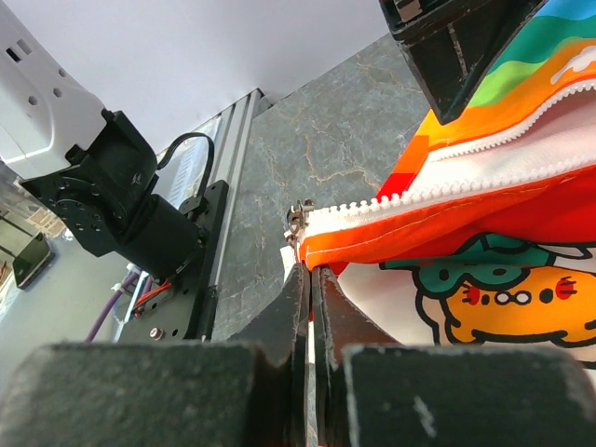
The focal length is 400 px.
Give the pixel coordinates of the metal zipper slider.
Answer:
(297, 220)

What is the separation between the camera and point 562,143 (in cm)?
19.7

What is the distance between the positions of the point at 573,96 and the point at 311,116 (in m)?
0.269

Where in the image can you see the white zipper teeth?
(481,182)

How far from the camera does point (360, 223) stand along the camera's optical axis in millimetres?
144

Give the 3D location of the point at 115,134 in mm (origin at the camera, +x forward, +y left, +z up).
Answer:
(308, 136, 67)

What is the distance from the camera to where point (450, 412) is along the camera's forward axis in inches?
1.18

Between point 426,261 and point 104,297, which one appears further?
point 104,297

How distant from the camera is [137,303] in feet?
1.192

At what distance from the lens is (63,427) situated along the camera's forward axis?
0.031m

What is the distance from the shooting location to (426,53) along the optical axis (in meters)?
0.191

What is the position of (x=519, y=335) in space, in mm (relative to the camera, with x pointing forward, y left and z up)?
(142, -81, -41)

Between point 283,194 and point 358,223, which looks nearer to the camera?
point 358,223

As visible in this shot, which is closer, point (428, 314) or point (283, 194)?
point (428, 314)

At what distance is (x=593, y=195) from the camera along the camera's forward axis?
0.523 feet

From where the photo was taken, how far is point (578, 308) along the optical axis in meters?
0.133

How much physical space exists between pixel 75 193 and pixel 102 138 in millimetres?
44

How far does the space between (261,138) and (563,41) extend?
0.316 meters

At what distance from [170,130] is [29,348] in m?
0.365
